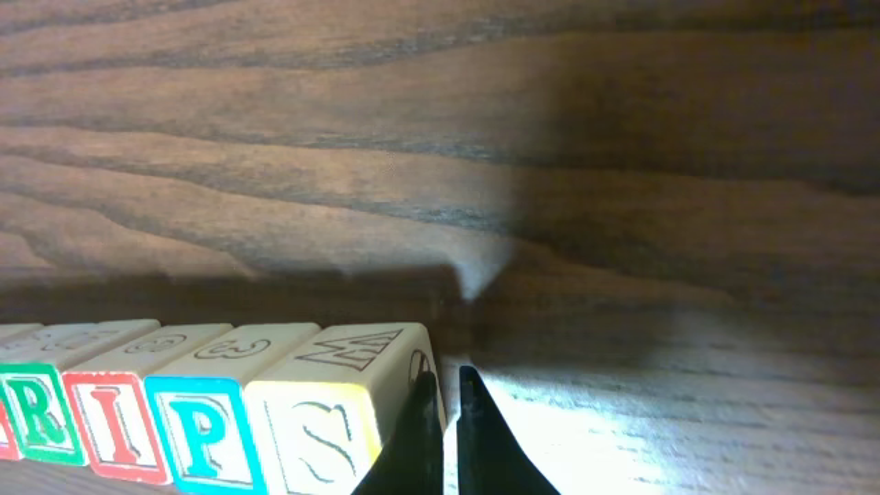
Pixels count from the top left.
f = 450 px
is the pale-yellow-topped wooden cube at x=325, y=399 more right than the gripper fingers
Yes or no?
No.
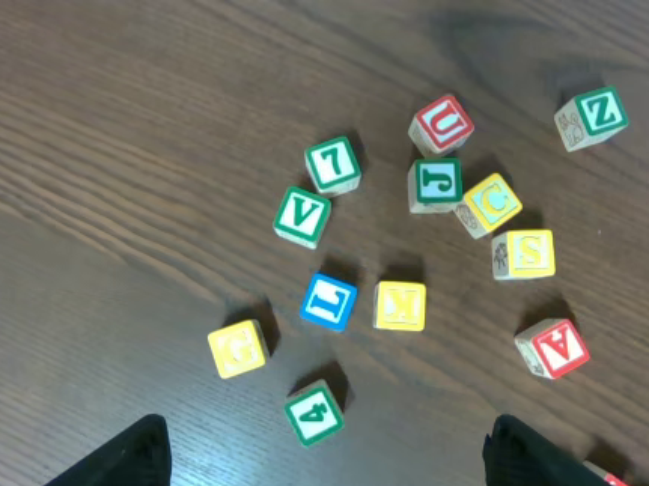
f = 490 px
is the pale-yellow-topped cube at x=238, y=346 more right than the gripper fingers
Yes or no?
No.
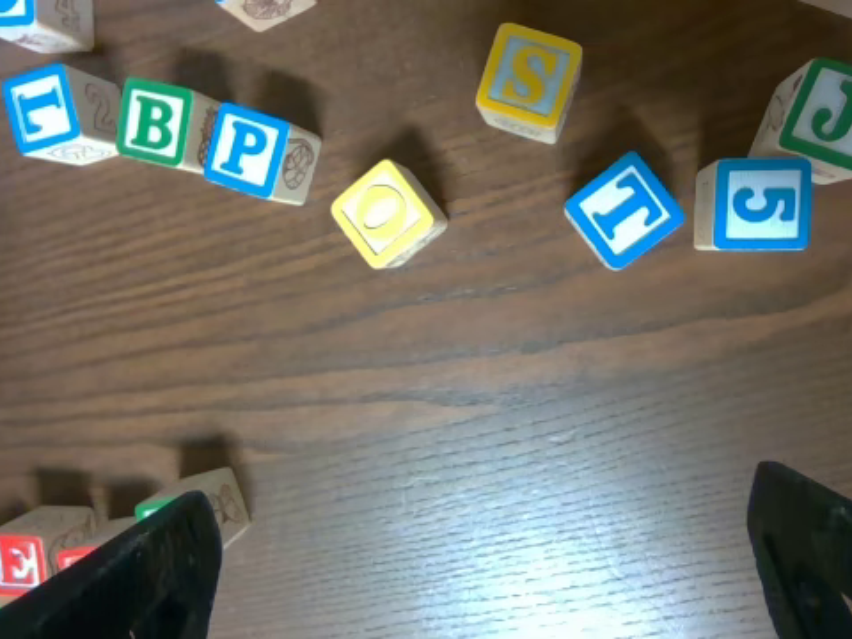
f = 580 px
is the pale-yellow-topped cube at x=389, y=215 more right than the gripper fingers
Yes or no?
No.
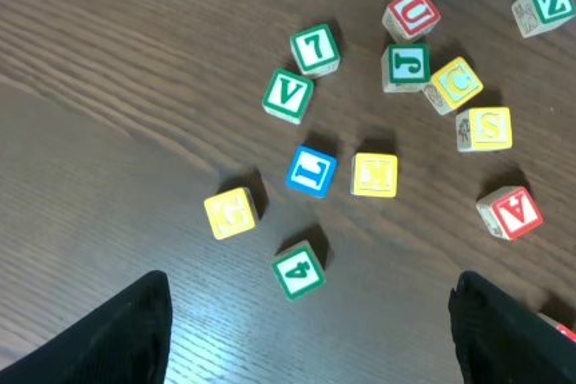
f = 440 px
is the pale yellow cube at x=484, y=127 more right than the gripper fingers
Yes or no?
Yes.
